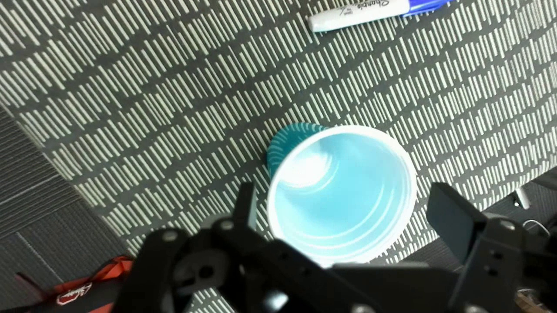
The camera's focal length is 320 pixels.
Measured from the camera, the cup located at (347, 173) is 28.1 cm away.
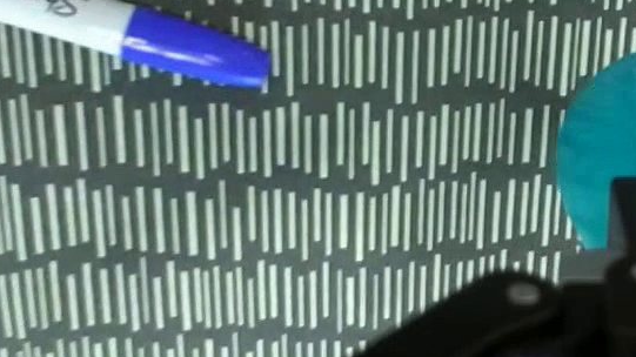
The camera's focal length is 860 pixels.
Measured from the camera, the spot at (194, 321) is 38.3 cm away.
